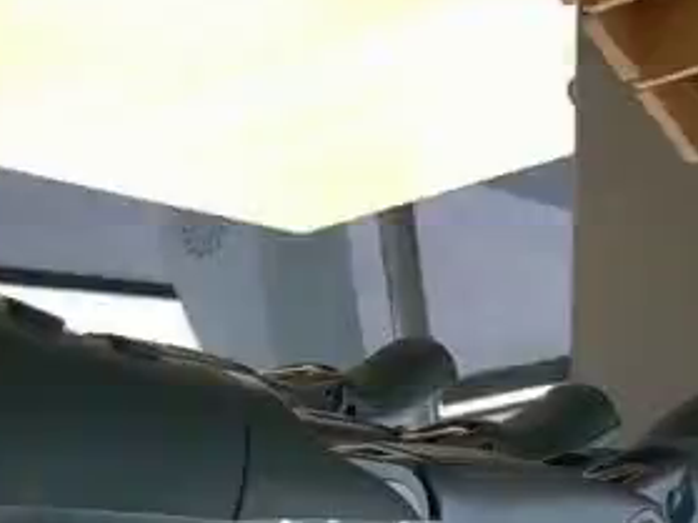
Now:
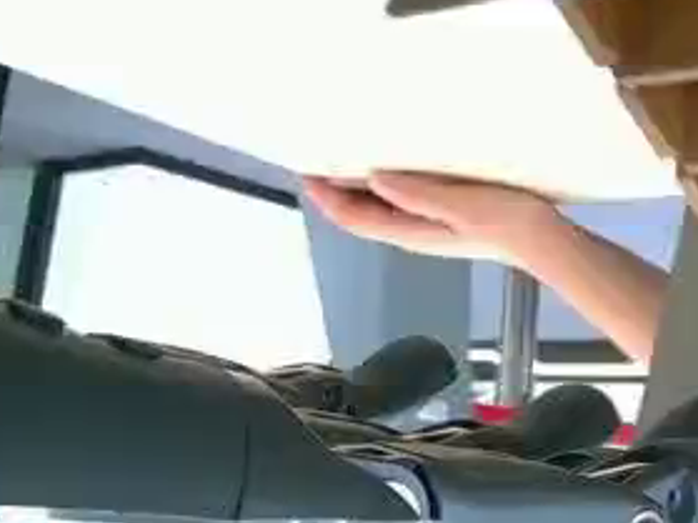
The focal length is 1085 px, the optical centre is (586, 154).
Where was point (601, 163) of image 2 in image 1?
[474, 133]
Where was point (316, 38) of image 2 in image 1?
[180, 39]
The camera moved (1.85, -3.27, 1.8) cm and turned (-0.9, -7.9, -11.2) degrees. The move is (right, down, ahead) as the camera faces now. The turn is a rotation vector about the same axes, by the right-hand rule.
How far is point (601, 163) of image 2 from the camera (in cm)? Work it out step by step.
Same point in image 1: (474, 133)
Lens distortion: small
Without the rotation = (474, 133) rotated by (0.9, 7.9, 11.2) degrees = (631, 109)
Shift in y = 109 - 163 = -54 px
Pixels from centre = 109 - 154 = -45 px
Depth = (focal length · move down - pixels from centre · move ahead) / shift = (1085 · (-3.27) - (-45) · 1.8) / (-54) = (-3547.95 - (-81)) / (-54) = -3466.95 / (-54) = 64.2 cm
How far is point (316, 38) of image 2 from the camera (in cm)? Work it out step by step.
Same point in image 1: (180, 39)
Lens distortion: small
Without the rotation = (180, 39) rotated by (0.9, 7.9, 11.2) degrees = (372, -33)
Shift in y = -33 - 38 = -71 px
Pixels from centre = -33 - 154 = -187 px
Depth = (focal length · move down - pixels from centre · move ahead) / shift = (1085 · (-3.27) - (-187) · 1.8) / (-71) = (-3547.95 - (-336.6)) / (-71) = -3211.35 / (-71) = 45.2 cm
